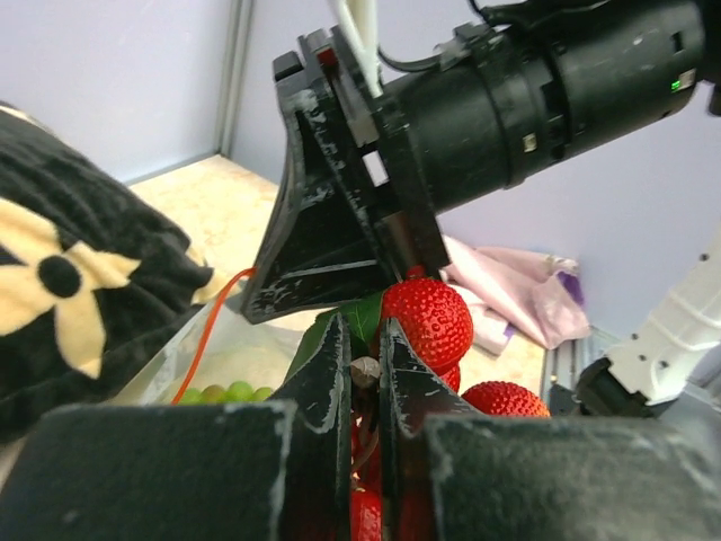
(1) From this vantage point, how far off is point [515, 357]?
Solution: About 66.5 centimetres.
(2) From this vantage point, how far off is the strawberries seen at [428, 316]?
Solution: About 14.3 centimetres.
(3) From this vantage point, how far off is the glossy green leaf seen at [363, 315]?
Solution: About 14.5 centimetres.
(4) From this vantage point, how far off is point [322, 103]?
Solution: About 13.7 centimetres.
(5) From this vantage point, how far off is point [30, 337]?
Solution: About 31.9 centimetres.
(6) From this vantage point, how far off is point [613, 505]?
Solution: About 3.0 centimetres.
